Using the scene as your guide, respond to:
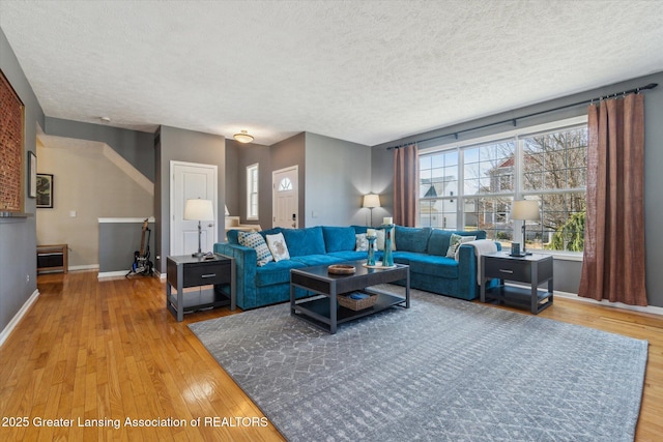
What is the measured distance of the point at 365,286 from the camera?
3.05 meters

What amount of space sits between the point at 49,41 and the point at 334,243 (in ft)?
12.8

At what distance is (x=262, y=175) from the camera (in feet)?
24.2

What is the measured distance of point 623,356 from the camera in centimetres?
234

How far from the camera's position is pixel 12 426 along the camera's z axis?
5.10 feet

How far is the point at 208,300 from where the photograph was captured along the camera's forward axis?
11.4 ft

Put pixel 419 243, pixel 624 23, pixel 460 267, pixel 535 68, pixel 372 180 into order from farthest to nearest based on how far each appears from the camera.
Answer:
pixel 372 180, pixel 419 243, pixel 460 267, pixel 535 68, pixel 624 23

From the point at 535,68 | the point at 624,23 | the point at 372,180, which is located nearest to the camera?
the point at 624,23

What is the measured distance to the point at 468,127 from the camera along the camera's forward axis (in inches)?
199

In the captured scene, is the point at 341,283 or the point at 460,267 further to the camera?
the point at 460,267

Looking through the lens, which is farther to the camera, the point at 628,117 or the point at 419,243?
the point at 419,243

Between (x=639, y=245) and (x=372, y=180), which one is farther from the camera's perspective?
(x=372, y=180)

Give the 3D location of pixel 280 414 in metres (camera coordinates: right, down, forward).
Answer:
(-0.28, 1.05, 1.65)

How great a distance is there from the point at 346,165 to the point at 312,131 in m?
1.06

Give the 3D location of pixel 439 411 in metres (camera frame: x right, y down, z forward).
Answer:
(0.60, 1.05, 1.69)

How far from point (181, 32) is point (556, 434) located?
373 centimetres

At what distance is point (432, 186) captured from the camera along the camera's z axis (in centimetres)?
572

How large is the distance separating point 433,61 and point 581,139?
2.55m

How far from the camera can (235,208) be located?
8.54m

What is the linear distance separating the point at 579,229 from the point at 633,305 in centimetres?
104

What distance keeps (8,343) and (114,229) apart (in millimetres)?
3411

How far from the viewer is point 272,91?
383 cm

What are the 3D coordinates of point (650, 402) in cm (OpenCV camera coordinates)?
(188, 107, 180)
